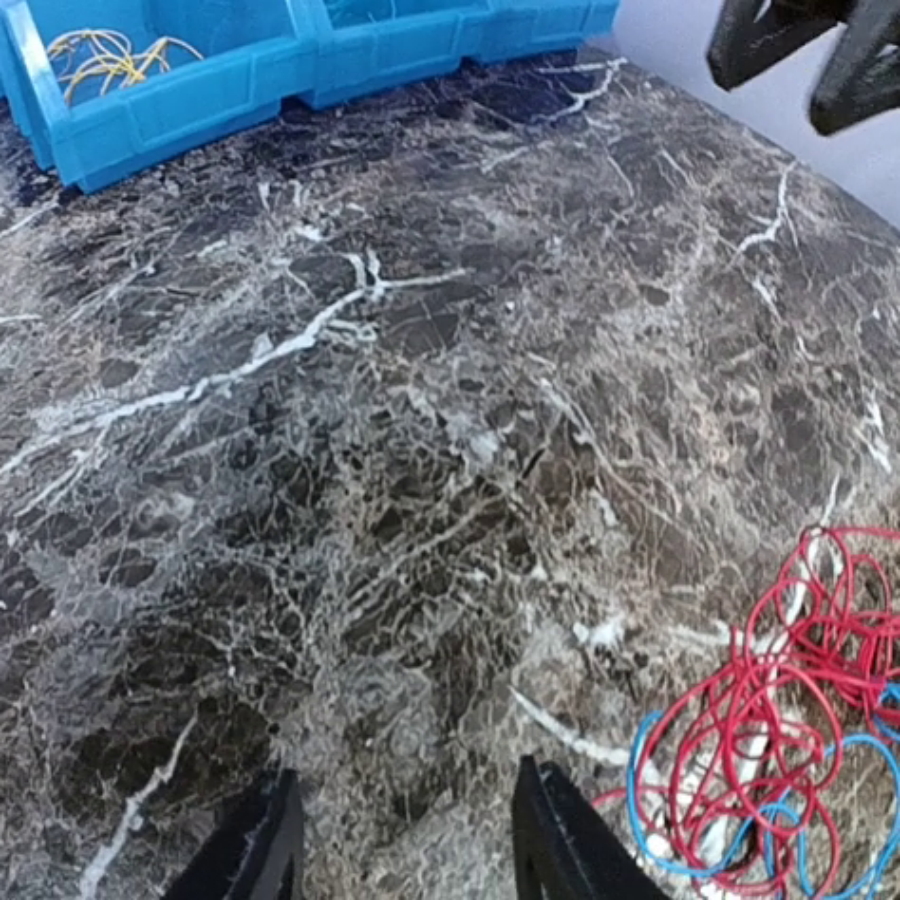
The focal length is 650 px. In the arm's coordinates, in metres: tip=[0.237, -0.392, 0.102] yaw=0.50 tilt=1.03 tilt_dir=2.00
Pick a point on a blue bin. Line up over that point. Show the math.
Blue bin: pixel (319, 48)
Where the gripper would land: (373, 820)
Gap right in the image ~ -0.040 m
Gap up in the image ~ 0.348 m
Image right, in the arm's axes = (cos(yaw), sin(yaw)) = (cos(0.50), sin(0.50)) = (0.878, 0.479)
Image up, in the arm's axes = (-sin(yaw), cos(yaw)) = (-0.479, 0.878)
Move = gap right * image right + gap up * image up = -0.040 * (0.878, 0.479) + 0.348 * (-0.479, 0.878) = (-0.202, 0.286) m
New position = tip + move = (0.237, -0.392) + (-0.202, 0.286) = (0.035, -0.106) m
Distance to move = sqrt((-0.202)**2 + 0.286**2) = 0.350 m
Lined up to begin with (within 0.02 m)? 0.350 >= 0.02, so no
